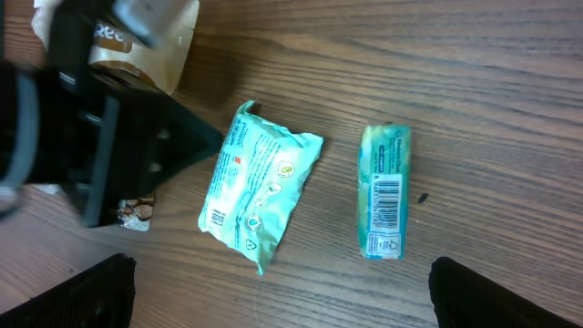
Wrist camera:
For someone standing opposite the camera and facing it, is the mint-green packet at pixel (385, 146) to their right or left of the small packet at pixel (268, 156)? left
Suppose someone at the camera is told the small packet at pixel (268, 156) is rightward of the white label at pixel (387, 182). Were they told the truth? no
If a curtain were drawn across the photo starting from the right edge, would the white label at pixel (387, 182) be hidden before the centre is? yes
